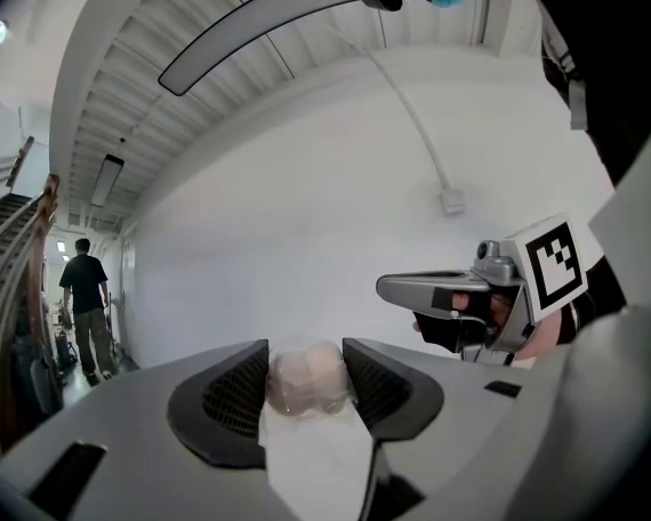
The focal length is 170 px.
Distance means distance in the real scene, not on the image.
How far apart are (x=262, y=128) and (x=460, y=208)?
1.161 meters

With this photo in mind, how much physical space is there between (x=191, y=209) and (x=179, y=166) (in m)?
0.688

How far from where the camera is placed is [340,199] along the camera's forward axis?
70.9 centimetres

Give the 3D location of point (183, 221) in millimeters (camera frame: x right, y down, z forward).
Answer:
(-1106, -311, 1055)

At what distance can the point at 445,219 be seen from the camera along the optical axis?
0.585 m

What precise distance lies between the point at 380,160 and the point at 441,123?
1.183 ft

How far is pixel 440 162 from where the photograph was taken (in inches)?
23.35

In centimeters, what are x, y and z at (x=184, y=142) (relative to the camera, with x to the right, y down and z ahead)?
(-132.5, -115.5, 111.1)

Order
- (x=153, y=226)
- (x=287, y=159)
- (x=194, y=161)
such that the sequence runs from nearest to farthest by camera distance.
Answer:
(x=287, y=159)
(x=194, y=161)
(x=153, y=226)

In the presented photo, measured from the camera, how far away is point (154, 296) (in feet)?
3.809

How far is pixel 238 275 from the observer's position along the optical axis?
842mm

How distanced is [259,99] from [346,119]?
31.10 inches

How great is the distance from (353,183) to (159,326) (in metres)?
1.970

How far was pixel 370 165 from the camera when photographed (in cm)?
67.8

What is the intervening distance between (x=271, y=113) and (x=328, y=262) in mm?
1047

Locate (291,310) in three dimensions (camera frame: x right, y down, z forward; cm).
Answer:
(-14.8, 22.4, 74.0)

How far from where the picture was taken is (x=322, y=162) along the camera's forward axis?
74.4cm

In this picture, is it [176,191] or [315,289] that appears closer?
[315,289]

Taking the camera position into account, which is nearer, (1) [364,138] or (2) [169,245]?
(1) [364,138]

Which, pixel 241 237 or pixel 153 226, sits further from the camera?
pixel 153 226

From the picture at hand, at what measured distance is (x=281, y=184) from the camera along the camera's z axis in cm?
80.1

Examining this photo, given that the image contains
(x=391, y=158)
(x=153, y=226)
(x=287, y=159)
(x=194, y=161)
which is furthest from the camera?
(x=153, y=226)

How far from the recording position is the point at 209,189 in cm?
98.1
